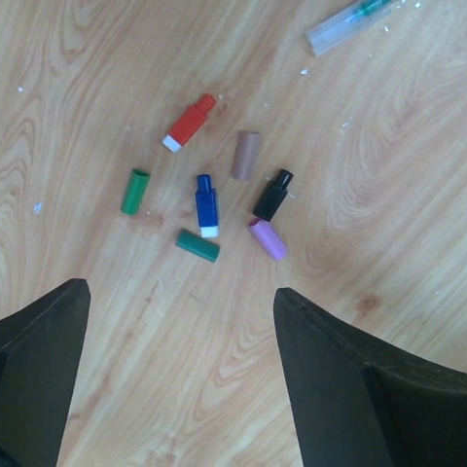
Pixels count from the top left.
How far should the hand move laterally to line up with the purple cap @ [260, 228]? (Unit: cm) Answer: right: 5.1
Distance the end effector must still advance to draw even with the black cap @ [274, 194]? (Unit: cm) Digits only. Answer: 11.1
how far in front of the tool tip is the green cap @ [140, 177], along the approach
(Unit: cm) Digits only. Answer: 12.6
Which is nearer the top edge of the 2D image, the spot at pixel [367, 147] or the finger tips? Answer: The spot at pixel [367, 147]
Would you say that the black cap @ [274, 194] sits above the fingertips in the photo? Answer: Yes
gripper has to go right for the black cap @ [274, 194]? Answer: Yes
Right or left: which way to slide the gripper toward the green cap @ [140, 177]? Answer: left
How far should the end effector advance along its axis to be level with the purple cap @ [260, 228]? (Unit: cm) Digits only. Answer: 10.1
